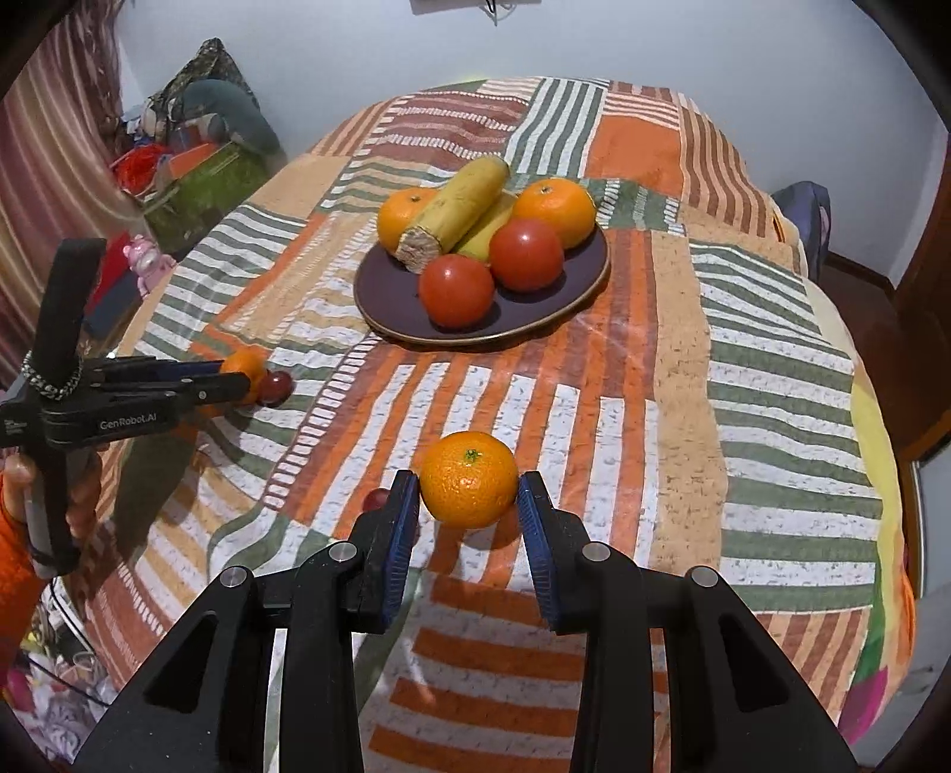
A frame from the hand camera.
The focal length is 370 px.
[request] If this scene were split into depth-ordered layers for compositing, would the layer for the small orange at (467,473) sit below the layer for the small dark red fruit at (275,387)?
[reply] No.
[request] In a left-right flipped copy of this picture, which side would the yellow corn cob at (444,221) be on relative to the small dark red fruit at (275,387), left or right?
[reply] Left.
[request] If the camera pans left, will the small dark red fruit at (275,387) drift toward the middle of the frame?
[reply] Yes.
